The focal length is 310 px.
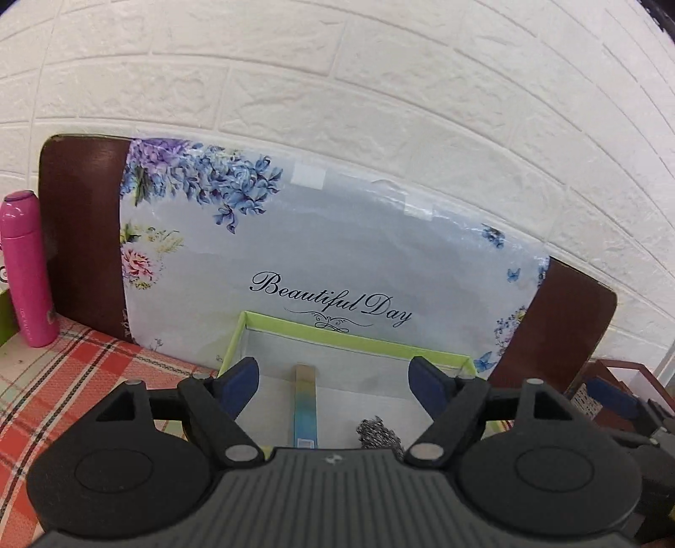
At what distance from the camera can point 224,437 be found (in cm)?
6.5

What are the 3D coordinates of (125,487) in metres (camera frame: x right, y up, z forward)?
(-0.041, -0.040, 0.042)

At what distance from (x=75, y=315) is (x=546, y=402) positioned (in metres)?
0.50

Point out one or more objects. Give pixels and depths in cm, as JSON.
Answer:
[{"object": "green-rimmed box", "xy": [359, 335], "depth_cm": 34.3}]

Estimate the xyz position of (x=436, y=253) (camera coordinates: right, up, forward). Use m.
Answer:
(0.104, 0.031, 0.302)

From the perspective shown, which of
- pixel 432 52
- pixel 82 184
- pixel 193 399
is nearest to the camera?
pixel 193 399

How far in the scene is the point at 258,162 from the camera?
0.26 m

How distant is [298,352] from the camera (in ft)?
1.13

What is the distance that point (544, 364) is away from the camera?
38.4 cm

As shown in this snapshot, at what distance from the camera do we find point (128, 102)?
237 mm

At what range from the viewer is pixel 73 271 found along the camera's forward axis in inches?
11.87

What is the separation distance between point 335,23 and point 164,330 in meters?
0.38

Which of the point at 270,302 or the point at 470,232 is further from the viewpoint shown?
the point at 270,302

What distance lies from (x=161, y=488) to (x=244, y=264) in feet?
0.88

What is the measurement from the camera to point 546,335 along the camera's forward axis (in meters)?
0.36

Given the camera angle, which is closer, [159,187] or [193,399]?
[193,399]

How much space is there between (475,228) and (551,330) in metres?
0.21

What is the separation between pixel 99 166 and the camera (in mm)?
250
